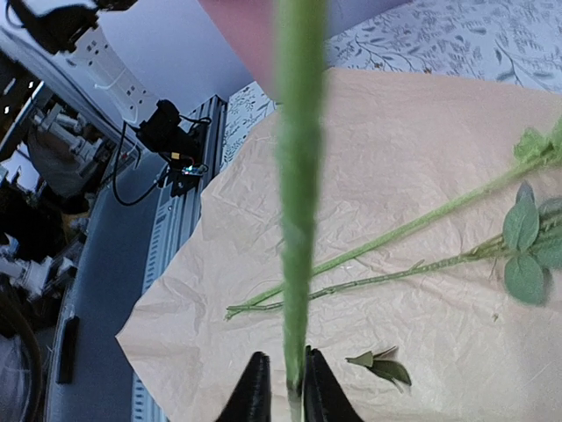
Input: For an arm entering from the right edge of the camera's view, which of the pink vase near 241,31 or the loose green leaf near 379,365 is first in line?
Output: the loose green leaf
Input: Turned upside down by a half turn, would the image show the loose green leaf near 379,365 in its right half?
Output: no
